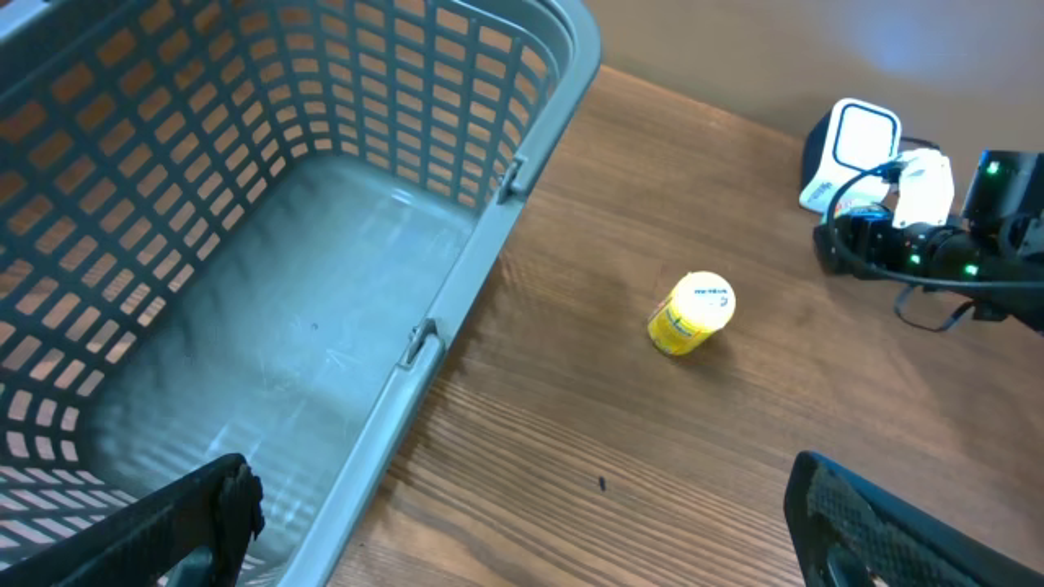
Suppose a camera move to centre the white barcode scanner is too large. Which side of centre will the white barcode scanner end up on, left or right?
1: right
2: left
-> 2
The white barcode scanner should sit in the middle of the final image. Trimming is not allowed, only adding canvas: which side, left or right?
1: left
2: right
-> 2
